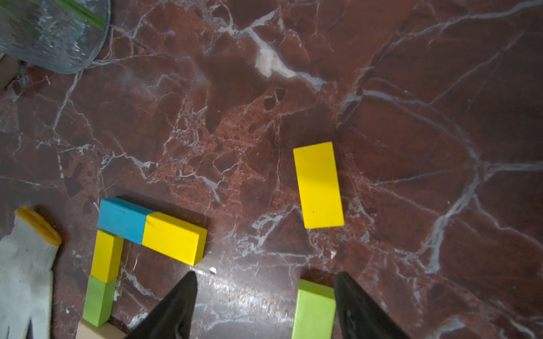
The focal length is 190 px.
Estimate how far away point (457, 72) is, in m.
0.137
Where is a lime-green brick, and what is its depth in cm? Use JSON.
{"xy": [314, 308], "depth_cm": 15.1}
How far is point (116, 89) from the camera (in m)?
0.211
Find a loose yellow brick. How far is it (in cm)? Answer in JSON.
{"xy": [319, 185], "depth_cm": 14.8}
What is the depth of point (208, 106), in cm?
18.5
